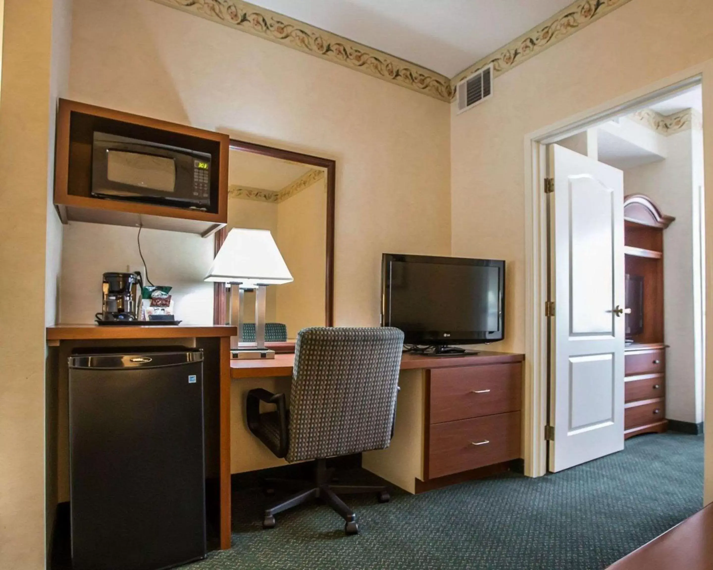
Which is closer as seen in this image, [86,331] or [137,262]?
[86,331]

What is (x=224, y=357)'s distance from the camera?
184 cm

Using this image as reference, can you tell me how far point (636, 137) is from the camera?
13.2 ft

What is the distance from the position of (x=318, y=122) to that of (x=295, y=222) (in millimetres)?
662

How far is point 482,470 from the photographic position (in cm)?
267

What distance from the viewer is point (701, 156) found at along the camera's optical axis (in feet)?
13.9

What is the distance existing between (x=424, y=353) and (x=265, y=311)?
95cm

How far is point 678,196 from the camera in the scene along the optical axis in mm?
4141

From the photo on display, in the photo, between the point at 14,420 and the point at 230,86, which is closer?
the point at 14,420

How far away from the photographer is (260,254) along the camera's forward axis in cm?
230

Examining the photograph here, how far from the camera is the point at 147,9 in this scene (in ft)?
7.59

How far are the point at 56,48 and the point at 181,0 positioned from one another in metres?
0.99

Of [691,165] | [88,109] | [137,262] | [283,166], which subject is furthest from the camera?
[691,165]

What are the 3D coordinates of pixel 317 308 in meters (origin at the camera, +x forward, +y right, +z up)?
(2.74, -0.24, -0.14)

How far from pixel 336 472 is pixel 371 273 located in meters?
1.24

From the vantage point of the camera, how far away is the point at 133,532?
1.60 m

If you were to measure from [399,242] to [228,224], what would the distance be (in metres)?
1.16

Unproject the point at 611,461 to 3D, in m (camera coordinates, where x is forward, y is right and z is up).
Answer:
(2.97, 1.66, -1.15)

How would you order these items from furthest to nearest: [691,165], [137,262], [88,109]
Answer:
1. [691,165]
2. [137,262]
3. [88,109]

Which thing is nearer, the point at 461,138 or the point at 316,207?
the point at 316,207

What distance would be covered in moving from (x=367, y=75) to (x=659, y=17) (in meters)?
1.62

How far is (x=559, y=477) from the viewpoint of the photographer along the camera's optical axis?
269 centimetres

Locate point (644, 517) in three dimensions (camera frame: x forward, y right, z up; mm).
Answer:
(2156, 1361, -1100)
